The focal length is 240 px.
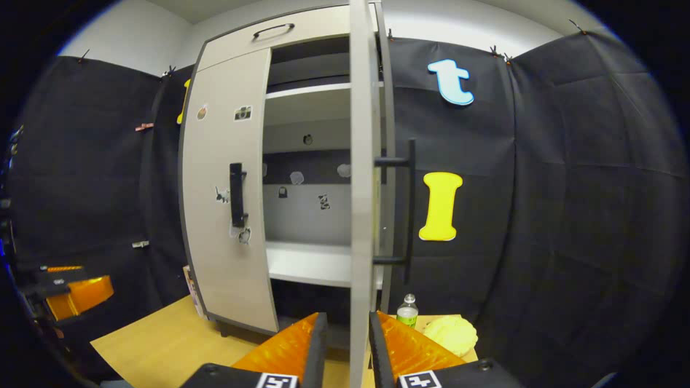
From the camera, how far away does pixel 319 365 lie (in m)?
0.08

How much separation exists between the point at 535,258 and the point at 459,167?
0.55 metres

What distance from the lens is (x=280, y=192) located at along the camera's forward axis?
74.7 cm

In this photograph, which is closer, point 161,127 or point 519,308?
point 519,308

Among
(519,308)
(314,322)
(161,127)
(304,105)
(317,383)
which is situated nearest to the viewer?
(317,383)

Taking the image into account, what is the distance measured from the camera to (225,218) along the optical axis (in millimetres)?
465

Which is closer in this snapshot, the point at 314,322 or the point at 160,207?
the point at 314,322

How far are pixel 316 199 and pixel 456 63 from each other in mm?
937

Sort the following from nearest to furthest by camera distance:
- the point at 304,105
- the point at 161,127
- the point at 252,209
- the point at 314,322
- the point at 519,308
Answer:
the point at 314,322 → the point at 252,209 → the point at 304,105 → the point at 519,308 → the point at 161,127

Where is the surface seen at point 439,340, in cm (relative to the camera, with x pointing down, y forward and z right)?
(44.3, 47.5, 25.9)

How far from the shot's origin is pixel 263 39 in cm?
42.3

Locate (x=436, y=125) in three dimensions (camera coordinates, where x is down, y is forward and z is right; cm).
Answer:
(-31.7, 85.3, 36.3)

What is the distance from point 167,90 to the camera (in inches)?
35.42

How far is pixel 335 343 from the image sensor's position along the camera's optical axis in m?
0.45

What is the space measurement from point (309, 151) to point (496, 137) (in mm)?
778

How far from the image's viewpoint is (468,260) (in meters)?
0.86

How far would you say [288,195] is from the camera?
742mm

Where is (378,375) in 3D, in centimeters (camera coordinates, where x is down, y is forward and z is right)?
(8.1, 6.5, 1.3)

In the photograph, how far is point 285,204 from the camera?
2.452 feet

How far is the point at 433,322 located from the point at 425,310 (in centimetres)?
35.9

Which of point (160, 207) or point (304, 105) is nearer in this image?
point (304, 105)

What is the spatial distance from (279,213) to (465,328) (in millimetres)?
719

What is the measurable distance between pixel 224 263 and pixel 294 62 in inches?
24.86
